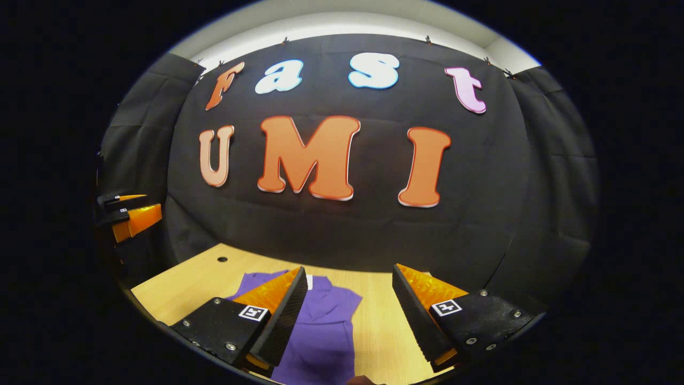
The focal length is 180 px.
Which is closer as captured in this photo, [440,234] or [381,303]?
[381,303]

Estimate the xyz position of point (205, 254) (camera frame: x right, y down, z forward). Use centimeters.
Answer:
(-70.2, 33.1, 61.8)

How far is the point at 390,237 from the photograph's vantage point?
66.7 centimetres

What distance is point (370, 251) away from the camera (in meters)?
0.69

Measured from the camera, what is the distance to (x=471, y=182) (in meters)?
0.58

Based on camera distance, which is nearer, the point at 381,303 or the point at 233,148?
the point at 381,303

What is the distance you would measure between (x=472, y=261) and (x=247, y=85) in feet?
5.04

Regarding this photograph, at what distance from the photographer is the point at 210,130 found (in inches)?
24.01

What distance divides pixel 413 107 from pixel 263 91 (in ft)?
2.17

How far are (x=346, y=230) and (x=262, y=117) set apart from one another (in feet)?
2.15

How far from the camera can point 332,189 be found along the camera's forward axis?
0.64 meters

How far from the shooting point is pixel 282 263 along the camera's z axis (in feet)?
2.45

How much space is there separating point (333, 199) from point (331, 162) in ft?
0.52

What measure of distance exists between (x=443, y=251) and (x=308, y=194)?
670 millimetres

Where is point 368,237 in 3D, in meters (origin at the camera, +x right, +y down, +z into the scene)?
(0.105, 0.188, 0.677)

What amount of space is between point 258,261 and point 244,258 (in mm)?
82

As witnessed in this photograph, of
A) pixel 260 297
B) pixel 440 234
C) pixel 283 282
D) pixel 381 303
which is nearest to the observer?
pixel 260 297

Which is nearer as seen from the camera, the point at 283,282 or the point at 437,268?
the point at 283,282

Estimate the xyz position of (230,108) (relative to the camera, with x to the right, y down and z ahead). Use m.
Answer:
(-0.551, -0.486, 0.595)

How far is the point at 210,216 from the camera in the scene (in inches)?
28.87

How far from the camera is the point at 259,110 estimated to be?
60.6 cm

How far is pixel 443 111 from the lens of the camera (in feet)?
1.74

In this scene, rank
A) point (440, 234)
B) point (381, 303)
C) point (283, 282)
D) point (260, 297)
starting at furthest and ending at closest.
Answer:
1. point (440, 234)
2. point (381, 303)
3. point (283, 282)
4. point (260, 297)
